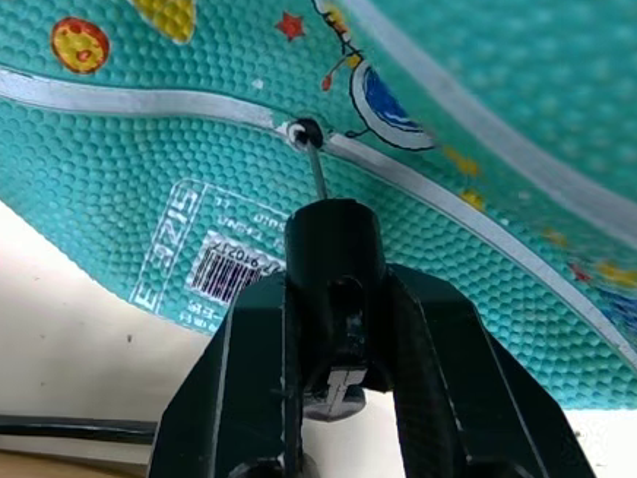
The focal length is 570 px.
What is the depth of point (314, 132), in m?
0.112
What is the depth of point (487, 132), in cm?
6.2
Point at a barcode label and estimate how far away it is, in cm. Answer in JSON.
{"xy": [227, 266], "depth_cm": 13.0}
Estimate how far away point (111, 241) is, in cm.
12.6
